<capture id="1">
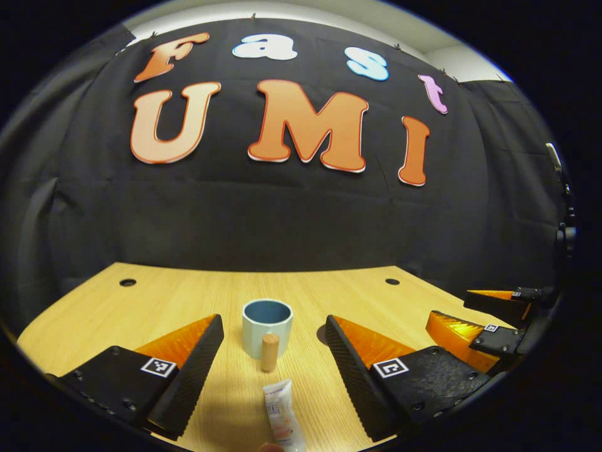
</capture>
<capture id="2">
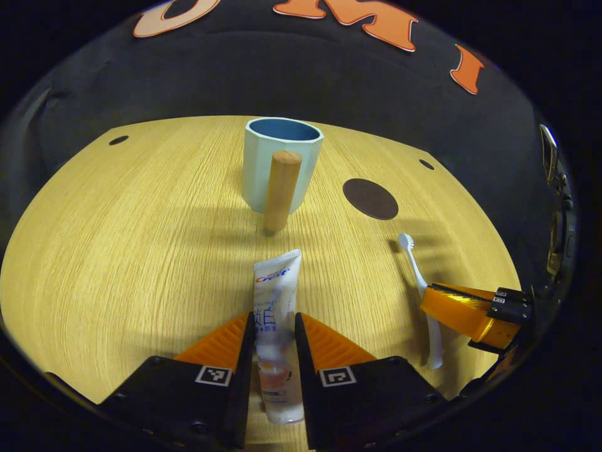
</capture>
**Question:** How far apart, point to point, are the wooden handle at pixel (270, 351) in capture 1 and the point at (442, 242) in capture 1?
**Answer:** about 1009 mm

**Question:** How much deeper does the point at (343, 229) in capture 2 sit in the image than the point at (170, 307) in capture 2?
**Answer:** about 108 mm

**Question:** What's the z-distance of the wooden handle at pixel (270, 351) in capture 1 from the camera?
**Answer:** about 216 mm

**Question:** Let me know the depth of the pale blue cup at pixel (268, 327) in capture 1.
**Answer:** about 247 mm

